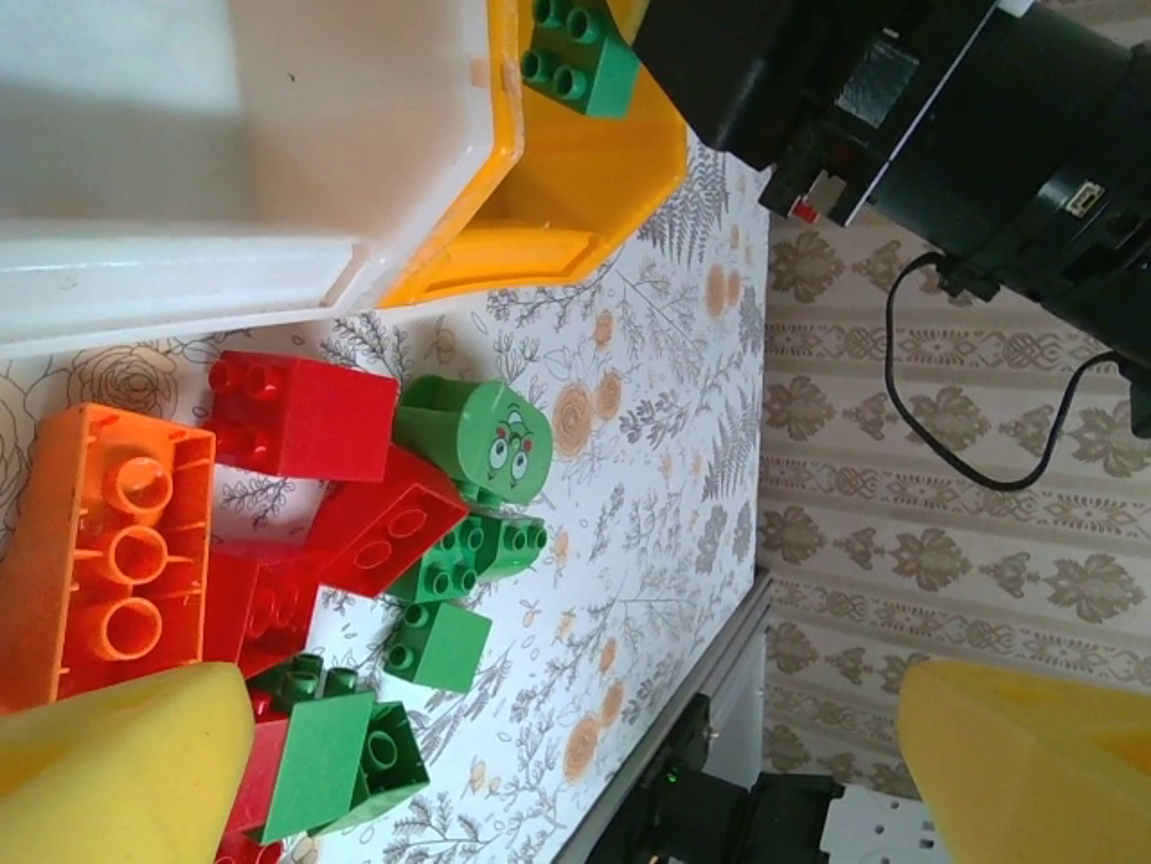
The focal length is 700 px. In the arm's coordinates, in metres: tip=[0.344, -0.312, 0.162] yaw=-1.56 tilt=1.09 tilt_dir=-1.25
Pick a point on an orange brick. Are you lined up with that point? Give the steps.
Orange brick: at (108, 549)
Where the gripper would land, going straight down: (116, 552)
Gap right in the picture ≈ -0.002 m
Gap up in the picture ≈ 0.002 m
Picture right, in the arm's axes = (cos(yaw), sin(yaw)) = (cos(-1.56), sin(-1.56)) = (0.011, -1.000)
Picture up, in the arm's axes = (-sin(yaw), cos(yaw)) = (1.000, 0.011)
Move = gap right × picture right + gap up × picture up = -0.002 × (0.011, -1.000) + 0.002 × (1.000, 0.011) = (0.002, 0.002) m
Target = tip + move = (0.344, -0.312) + (0.002, 0.002) = (0.346, -0.310) m
Distance to move = √(0.002² + 0.002²) = 0.003 m
Lined up (within 0.02 m)? 0.003 < 0.02, so yes
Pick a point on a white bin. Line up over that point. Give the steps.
White bin: at (216, 126)
Where the gripper would land, going straight down: (116, 552)
Gap right in the picture ≈ 0.048 m
Gap up in the picture ≈ 0.100 m
Picture right, in the arm's axes = (cos(yaw), sin(yaw)) = (cos(-1.56), sin(-1.56)) = (0.011, -1.000)
Picture up, in the arm's axes = (-sin(yaw), cos(yaw)) = (1.000, 0.011)
Move = gap right × picture right + gap up × picture up = 0.048 × (0.011, -1.000) + 0.100 × (1.000, 0.011) = (0.101, -0.047) m
Target = tip + move = (0.344, -0.312) + (0.101, -0.047) = (0.445, -0.359) m
Distance to move = √(0.101² + (-0.047)²) = 0.111 m
Lined up already (within 0.02 m)? 0.111 ≥ 0.02, so no
